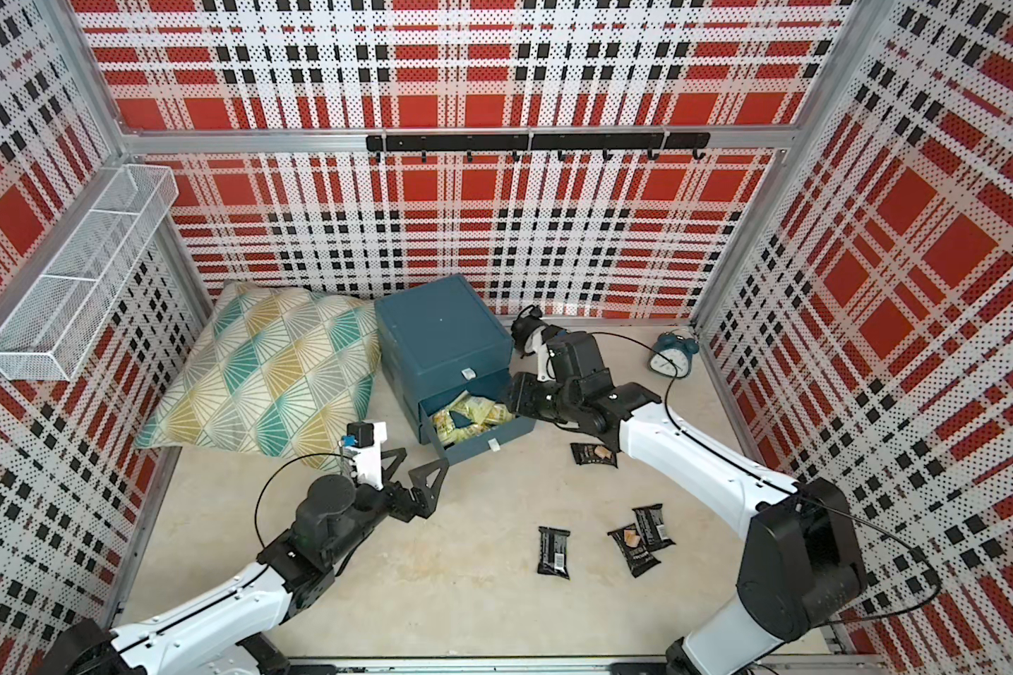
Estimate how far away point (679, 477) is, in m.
0.551
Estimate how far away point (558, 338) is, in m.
0.712
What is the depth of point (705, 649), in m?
0.619
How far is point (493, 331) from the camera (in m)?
0.924
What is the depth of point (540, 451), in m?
1.015
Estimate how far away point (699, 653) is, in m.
0.630
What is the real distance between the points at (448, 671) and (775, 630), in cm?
47.6
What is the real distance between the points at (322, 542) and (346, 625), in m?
0.279
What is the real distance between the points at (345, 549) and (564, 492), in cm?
46.9
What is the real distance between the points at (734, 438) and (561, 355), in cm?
57.5
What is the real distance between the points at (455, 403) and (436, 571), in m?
0.299
